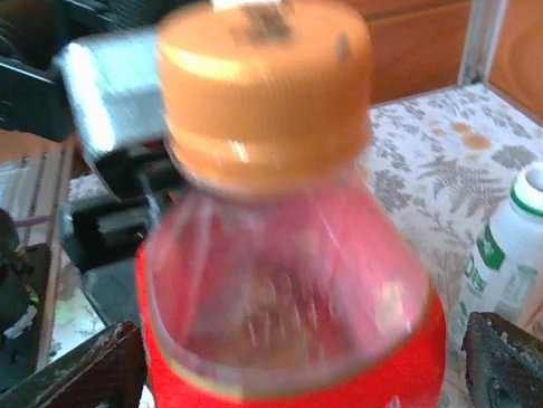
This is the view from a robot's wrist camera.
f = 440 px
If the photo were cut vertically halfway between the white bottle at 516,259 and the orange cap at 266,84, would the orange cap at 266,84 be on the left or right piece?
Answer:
Left
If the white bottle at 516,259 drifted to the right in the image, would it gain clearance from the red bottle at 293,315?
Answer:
Yes
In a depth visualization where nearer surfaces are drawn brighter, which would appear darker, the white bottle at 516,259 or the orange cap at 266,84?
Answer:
The white bottle
